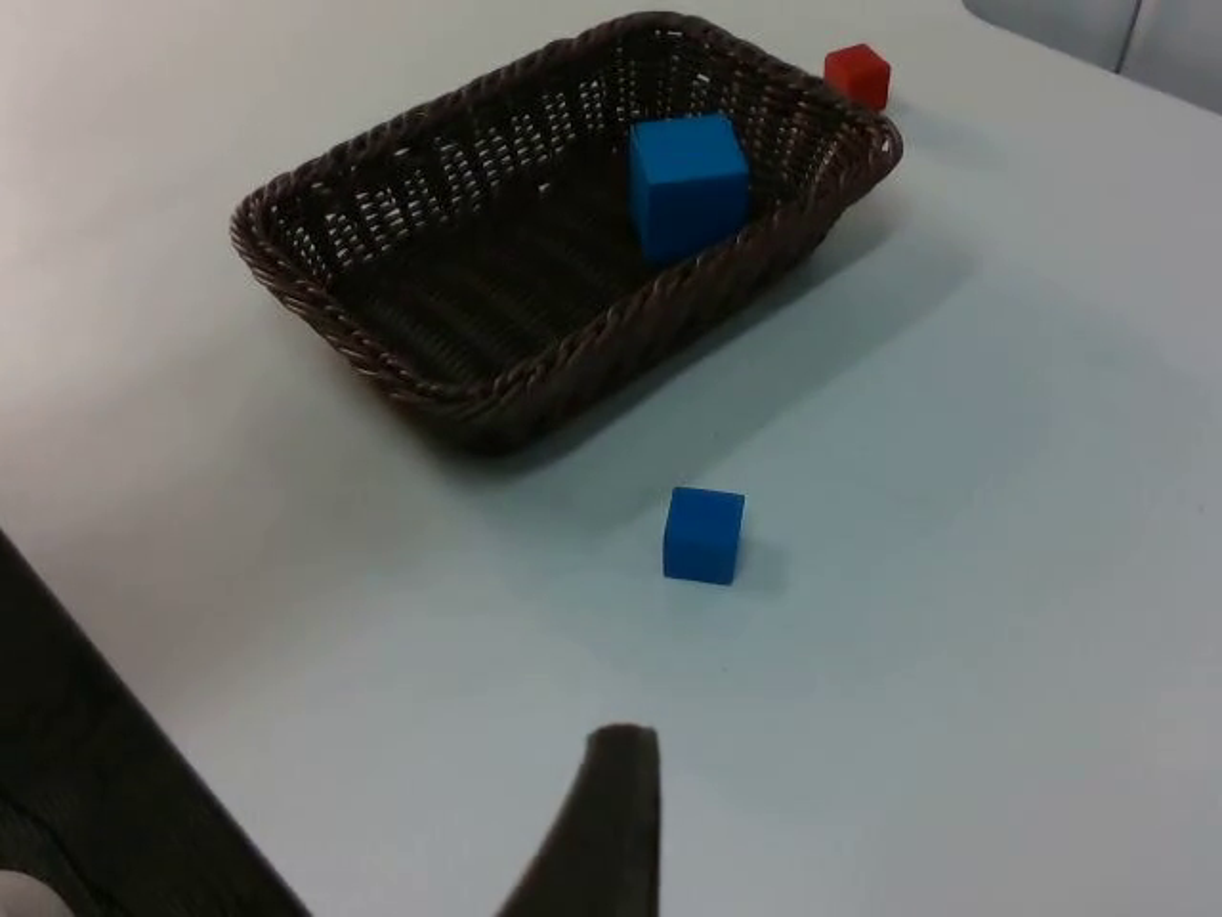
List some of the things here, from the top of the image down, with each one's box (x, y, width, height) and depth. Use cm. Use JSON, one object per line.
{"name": "brown wicker basket", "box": [231, 13, 670, 438], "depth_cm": 60.8}
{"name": "red cube", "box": [825, 44, 67, 67], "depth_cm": 68.1}
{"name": "small blue cube", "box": [630, 115, 118, 149], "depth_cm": 55.2}
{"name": "small blue cube", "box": [663, 487, 82, 98], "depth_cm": 46.2}

